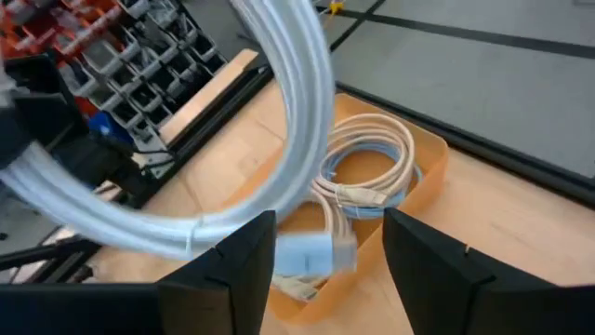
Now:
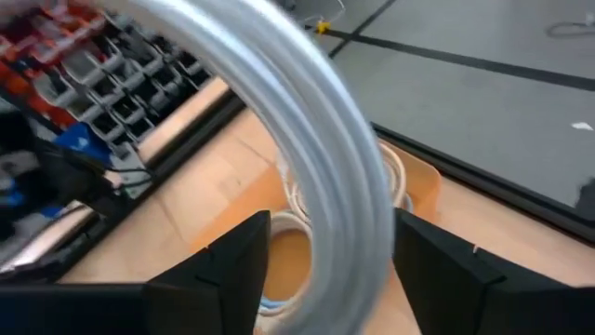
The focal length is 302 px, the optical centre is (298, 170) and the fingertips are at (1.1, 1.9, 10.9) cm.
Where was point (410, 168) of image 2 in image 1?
[419, 140]
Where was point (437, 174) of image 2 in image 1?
[445, 145]
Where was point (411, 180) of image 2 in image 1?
[420, 152]
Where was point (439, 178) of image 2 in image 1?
[447, 149]
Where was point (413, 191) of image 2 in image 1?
[421, 162]
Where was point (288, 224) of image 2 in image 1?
[304, 196]
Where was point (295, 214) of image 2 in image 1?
[311, 186]
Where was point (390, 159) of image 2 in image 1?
[398, 131]
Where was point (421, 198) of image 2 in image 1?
[428, 169]
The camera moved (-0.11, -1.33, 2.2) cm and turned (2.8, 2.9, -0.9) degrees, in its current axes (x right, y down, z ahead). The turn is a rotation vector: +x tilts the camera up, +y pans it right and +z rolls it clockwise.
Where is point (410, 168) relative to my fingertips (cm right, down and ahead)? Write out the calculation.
Match in image 1: (419, 140)
Lens distortion: small
With the camera's turn undone = (419, 140) rotated by (-2.8, -2.9, 0.9) degrees = (402, 157)
Parallax in y = 157 - 168 = -11 px
Pixels from centre = 157 - 170 = -13 px
Depth = (focal length × move down - pixels from centre × move ahead) / parallax = (302 × (-1.33) - (-13) × 2.2) / (-11) = (-401.66 - (-28.6)) / (-11) = -373.06 / (-11) = 33.9 cm
Right of the camera = (x - centre x) × depth / focal length = (410 - 298) × 33.9 / 302 = 12.6 cm
Down from the camera = (y - centre y) × depth / focal length = (168 - 170) × 33.9 / 302 = -0.2 cm
Offset = (right, down, depth) - fingertips = (12.6, -0.2, 33.9) - (1.1, 1.9, 10.9) = (11.5, -2.1, 23.0) cm
Between the fingers? no
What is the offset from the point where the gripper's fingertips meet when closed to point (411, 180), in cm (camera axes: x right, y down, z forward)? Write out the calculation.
Match in image 1: (420, 152)
Lens distortion: small, but the parallax is too slight for a reliable depth
Depth by eye ≈ 33.2 cm
Right of the camera = (x - centre x) × depth / focal length = (411 - 298) × 33.2 / 302 = 12.4 cm
Down from the camera = (y - centre y) × depth / focal length = (180 - 170) × 33.2 / 302 = 1.1 cm
Offset = (right, down, depth) - fingertips = (12.4, 1.1, 33.2) - (1.1, 1.9, 10.9) = (11.3, -0.8, 22.3) cm
Between the fingers? no
